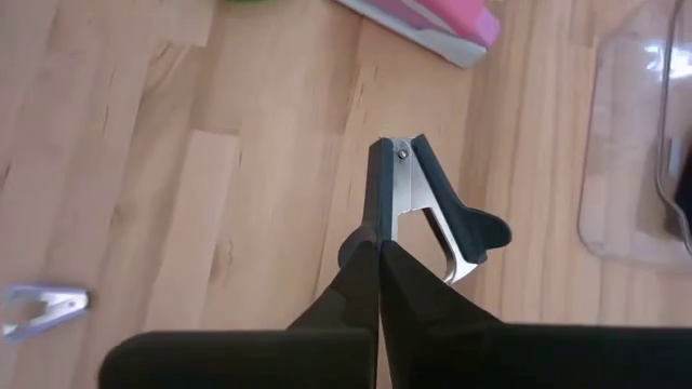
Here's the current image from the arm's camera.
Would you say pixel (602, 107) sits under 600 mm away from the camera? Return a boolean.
true
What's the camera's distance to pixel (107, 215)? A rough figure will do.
around 298 mm
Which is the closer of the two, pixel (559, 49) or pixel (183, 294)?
pixel (183, 294)
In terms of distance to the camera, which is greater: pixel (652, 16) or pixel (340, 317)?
pixel (652, 16)
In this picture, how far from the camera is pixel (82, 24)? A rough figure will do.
around 316 mm
